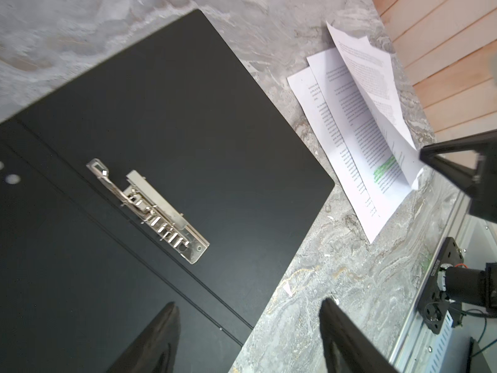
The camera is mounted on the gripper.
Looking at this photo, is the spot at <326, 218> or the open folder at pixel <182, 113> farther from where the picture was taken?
The spot at <326, 218>.

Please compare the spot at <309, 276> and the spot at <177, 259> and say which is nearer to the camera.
The spot at <177, 259>.

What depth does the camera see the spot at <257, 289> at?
Around 25.5 centimetres.

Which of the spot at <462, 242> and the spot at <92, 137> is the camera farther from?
The spot at <462, 242>.

